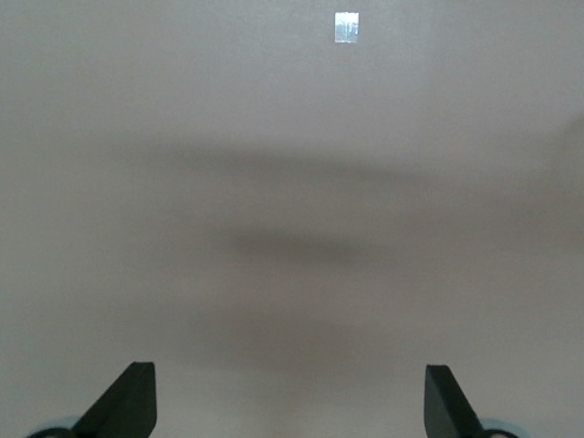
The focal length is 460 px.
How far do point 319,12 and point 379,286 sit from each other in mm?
323

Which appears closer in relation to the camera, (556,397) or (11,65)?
(11,65)

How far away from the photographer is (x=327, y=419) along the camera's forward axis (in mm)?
630

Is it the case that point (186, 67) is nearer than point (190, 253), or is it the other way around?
point (186, 67)

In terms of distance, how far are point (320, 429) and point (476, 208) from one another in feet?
1.203

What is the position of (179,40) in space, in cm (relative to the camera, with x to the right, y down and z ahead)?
(-11.8, -18.8, 48.0)

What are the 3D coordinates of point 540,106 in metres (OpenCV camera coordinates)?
(0.275, -0.124, 0.483)

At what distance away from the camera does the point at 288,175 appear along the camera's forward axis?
1.714 ft

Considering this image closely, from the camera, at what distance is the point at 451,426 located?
117 millimetres

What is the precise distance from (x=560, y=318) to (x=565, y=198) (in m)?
0.158

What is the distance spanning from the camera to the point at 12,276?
58.0 cm

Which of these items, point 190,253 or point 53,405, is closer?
point 190,253

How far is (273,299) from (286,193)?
0.138 m

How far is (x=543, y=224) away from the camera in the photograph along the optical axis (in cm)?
52.7

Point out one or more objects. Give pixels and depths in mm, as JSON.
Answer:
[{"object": "small white sticker", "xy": [347, 27], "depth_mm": 467}]

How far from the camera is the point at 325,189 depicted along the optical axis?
526mm

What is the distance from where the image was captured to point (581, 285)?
0.548m

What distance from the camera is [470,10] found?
45.5 cm
